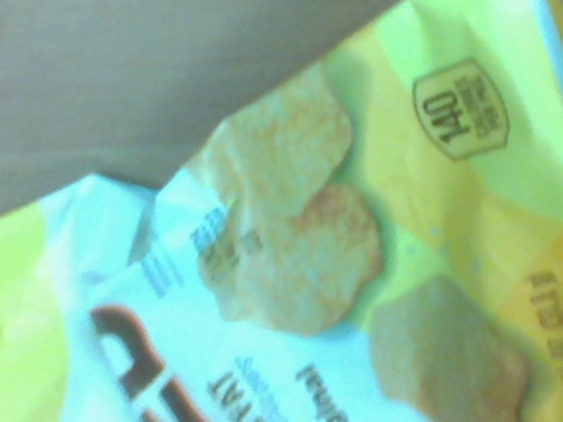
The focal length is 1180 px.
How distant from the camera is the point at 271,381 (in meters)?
0.28

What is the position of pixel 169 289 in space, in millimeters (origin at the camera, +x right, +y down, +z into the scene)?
(-25, 18, 272)

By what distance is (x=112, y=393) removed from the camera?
27.4cm

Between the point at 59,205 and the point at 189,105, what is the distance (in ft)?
0.13

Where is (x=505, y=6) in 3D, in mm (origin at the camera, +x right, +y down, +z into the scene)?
(45, -41, 239)

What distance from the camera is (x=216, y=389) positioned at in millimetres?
277

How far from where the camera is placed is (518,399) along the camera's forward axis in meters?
0.26

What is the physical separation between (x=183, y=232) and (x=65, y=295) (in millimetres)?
31

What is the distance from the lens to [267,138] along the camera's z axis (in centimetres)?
26.7

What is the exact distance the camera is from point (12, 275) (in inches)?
10.77

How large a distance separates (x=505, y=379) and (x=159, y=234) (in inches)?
3.22

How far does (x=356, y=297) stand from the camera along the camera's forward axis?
0.905ft

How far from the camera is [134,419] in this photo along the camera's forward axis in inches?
10.82

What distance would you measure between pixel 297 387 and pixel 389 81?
2.97 inches

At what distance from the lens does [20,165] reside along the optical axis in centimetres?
28.8

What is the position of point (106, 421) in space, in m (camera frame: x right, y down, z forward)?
(-0.040, 0.047, 0.274)

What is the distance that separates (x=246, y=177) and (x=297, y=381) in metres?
0.05

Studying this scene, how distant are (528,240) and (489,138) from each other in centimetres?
2.3
